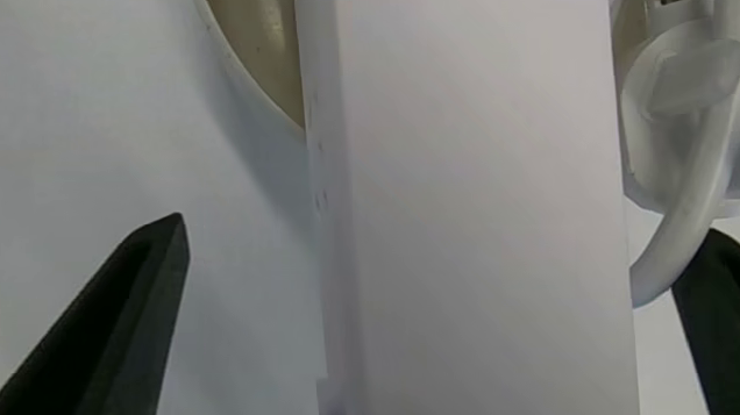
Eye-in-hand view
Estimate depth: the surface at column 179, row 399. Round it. 19 cm.
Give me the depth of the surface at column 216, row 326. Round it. 19 cm.
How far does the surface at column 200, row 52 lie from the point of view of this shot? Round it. 20 cm.
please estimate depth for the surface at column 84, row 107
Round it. 19 cm.
